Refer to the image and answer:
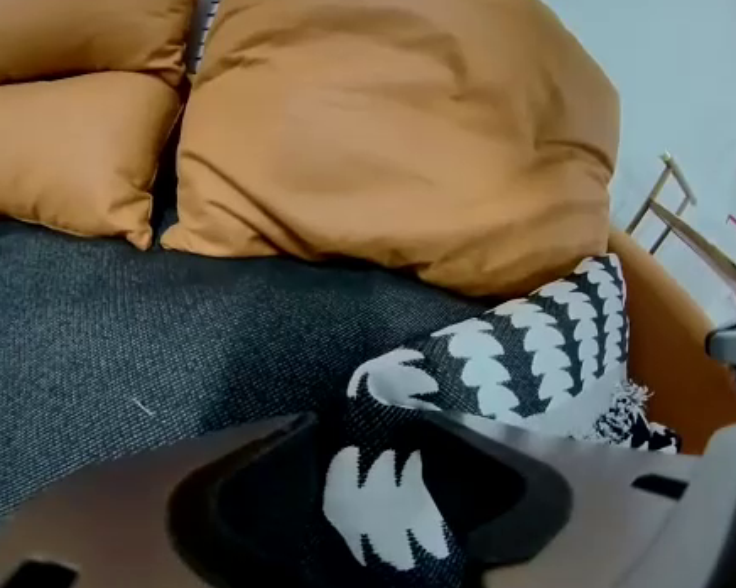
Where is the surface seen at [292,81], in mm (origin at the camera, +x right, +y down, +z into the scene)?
(-54, -152, 148)

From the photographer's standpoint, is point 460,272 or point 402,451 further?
point 460,272

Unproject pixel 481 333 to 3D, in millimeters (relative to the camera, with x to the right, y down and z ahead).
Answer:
(70, 25, 150)

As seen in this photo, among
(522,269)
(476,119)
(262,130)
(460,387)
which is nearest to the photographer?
(460,387)

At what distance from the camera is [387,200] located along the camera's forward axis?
0.18 m

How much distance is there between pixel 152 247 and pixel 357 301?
0.18 m

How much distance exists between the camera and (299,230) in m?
0.18

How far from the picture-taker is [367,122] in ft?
0.54

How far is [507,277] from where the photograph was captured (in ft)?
0.80

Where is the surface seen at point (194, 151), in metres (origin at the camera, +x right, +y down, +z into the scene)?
(-0.129, -0.106, 0.154)

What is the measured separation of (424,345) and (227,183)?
174 millimetres

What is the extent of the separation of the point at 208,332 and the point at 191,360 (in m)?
0.02

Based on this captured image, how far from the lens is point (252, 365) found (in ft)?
0.40

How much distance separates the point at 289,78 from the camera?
0.482 ft

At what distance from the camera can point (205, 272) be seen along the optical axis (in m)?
0.17

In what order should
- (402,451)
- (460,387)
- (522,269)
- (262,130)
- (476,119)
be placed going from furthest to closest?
(522,269), (476,119), (262,130), (460,387), (402,451)

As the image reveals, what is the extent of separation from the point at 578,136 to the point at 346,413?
340mm

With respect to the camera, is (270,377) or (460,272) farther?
(460,272)

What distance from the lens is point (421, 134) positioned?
0.18 meters

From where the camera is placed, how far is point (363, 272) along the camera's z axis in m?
0.21

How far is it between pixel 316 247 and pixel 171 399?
13.7cm

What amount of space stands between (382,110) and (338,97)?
34mm

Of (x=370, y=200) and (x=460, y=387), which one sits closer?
(x=460, y=387)
